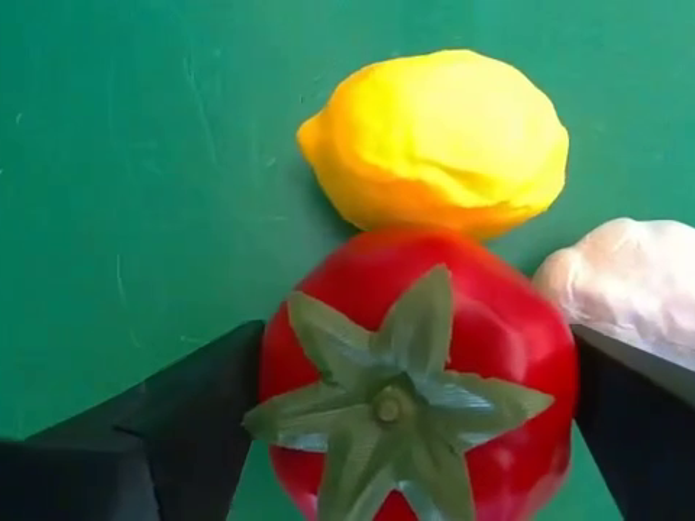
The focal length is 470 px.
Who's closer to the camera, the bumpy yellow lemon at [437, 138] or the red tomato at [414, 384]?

The red tomato

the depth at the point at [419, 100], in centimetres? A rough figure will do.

11 cm

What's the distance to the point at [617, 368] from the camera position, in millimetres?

83 mm

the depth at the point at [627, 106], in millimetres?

157 mm

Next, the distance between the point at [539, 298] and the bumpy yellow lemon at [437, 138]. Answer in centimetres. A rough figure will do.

4 cm

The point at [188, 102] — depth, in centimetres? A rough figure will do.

15 cm

